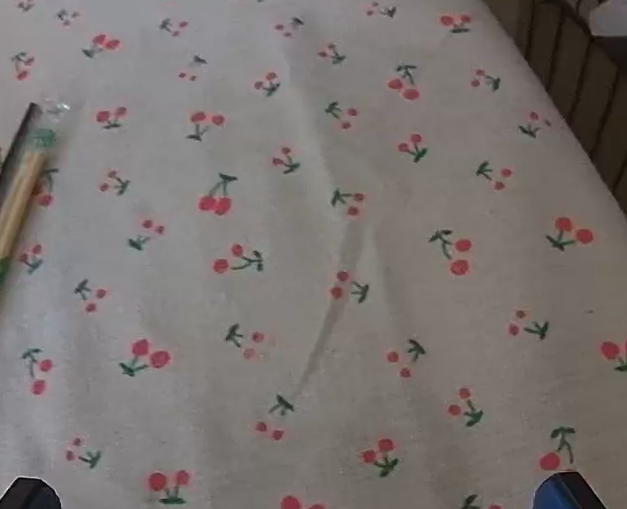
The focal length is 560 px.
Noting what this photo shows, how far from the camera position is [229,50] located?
28.0 cm

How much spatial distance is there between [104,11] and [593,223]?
0.791 ft

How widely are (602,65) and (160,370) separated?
1.159ft

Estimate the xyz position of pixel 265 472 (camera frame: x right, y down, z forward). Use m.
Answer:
(-0.015, 0.067, 0.199)

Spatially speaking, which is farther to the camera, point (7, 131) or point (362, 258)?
point (7, 131)

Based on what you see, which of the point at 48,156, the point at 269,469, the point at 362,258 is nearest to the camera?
the point at 269,469

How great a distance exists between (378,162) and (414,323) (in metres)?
0.065

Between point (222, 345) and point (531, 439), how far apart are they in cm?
10.4

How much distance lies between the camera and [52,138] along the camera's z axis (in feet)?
0.883

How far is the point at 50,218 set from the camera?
0.825 ft

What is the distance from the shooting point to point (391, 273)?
225 mm

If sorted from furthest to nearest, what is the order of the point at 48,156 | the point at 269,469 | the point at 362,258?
1. the point at 48,156
2. the point at 362,258
3. the point at 269,469

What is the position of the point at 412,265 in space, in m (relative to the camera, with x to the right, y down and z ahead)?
(0.033, 0.004, 0.225)

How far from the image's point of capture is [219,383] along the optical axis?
0.703 ft

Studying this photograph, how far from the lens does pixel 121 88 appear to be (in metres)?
0.277

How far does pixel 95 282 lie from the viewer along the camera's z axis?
0.236 meters

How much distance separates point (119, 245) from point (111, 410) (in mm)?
63

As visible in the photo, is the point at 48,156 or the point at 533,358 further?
the point at 48,156

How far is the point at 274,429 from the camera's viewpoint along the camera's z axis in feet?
0.673

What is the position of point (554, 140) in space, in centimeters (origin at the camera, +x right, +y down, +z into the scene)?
(9.2, -4.4, 24.1)

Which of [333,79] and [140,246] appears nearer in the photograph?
[140,246]

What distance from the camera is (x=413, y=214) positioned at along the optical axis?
0.768 feet

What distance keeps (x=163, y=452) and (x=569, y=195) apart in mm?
166
